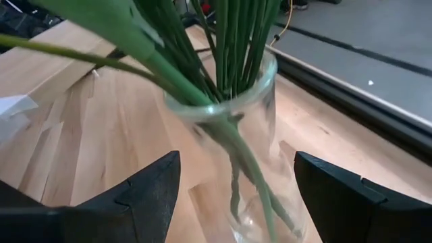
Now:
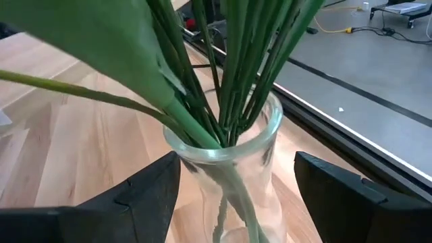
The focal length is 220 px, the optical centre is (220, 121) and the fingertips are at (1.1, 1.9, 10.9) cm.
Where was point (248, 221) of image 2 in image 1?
[258, 185]
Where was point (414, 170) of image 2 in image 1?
out of view
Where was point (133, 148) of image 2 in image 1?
[155, 132]
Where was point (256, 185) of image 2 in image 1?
[259, 144]
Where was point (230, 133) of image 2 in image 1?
[231, 96]
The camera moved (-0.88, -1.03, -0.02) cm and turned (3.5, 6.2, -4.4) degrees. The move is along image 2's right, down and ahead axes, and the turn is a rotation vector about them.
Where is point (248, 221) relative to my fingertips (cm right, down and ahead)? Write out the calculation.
Same point in image 1: (258, 185)
Lens distortion: small
Without the rotation = (258, 185) rotated by (-3.5, -6.2, 4.4) degrees = (229, 201)
Shift in y = 201 - 221 = -20 px
Pixels from centre = 201 - 121 = 80 px
Depth = (focal length * move down - pixels from centre * move ahead) / shift = (220 * (-1.03) - 80 * (-0.02)) / (-20) = (-226.6 - (-1.6)) / (-20) = -225 / (-20) = 11.2 cm
Right of the camera = (x - centre x) * depth / focal length = (248 - 220) * 11.2 / 220 = 1.4 cm
Down from the camera = (y - centre y) * depth / focal length = (221 - 121) * 11.2 / 220 = 5.1 cm
From the fingertips = (right, down, depth) - fingertips = (1.4, 5.1, 11.2) - (1.1, 1.9, 10.9) = (0.3, 3.2, 0.3) cm
Between the fingers? no
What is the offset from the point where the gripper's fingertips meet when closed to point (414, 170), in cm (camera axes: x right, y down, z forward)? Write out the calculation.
Same point in image 1: out of view, so can't triangulate
Estimated depth ~ 18.9 cm
Right of the camera ~ 16.9 cm
Down from the camera ~ 4.3 cm
From the fingertips = (right, down, depth) - fingertips = (16.9, 4.3, 18.9) - (1.1, 1.9, 10.9) = (15.8, 2.4, 8.0) cm
Between the fingers? no
